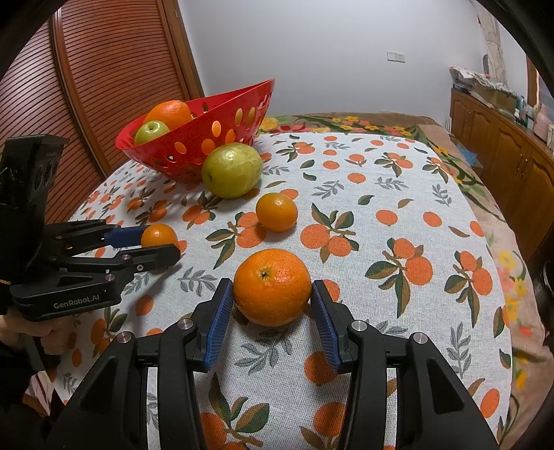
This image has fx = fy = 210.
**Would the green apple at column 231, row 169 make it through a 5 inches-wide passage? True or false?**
true

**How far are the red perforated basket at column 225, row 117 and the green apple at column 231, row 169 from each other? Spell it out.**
two inches

